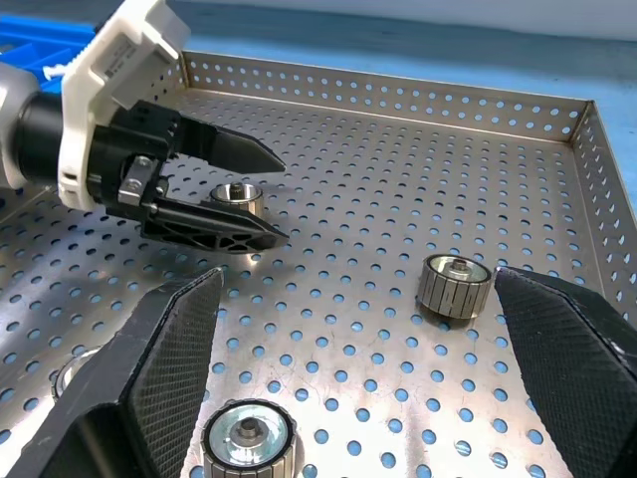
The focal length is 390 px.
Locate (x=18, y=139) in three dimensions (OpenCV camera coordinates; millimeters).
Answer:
(-139, -48, 186)

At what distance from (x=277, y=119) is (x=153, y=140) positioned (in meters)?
0.203

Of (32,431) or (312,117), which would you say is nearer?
(32,431)

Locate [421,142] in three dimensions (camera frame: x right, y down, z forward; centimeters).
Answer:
(9.9, -8.7, 34.9)

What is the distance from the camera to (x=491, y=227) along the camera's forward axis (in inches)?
10.57

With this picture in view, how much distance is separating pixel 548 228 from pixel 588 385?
23.7cm

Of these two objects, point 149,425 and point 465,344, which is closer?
point 149,425

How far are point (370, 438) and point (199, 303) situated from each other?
0.125m

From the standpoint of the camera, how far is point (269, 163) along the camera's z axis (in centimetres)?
28.2

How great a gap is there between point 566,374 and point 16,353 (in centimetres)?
24.3

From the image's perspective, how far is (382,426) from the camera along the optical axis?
17.7 centimetres

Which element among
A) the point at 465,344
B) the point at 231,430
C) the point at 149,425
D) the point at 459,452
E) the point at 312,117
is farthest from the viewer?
the point at 312,117

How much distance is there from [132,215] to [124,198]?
0.015m

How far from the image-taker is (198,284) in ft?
0.290

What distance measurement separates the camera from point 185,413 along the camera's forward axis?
76 mm

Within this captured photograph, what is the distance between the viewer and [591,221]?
265 millimetres

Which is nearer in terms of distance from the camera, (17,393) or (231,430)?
(231,430)

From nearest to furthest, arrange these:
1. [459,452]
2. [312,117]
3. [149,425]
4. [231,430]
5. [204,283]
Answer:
[149,425] → [204,283] → [231,430] → [459,452] → [312,117]

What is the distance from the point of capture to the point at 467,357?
0.200 m

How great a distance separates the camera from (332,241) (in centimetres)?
26.2

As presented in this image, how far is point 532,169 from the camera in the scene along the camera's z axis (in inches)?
12.45

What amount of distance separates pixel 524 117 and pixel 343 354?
0.282 metres

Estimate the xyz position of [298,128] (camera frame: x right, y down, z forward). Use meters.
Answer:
(-0.012, -0.105, 0.371)
